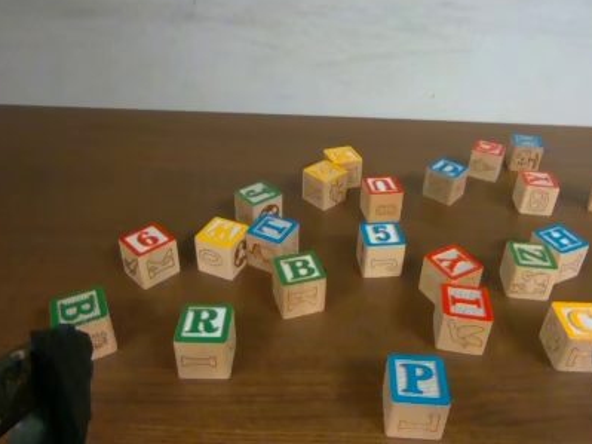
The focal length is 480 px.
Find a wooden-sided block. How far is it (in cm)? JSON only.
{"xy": [573, 318], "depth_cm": 29.6}
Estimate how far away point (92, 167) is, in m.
0.49
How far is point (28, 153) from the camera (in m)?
0.51
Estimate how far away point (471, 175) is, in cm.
50.5
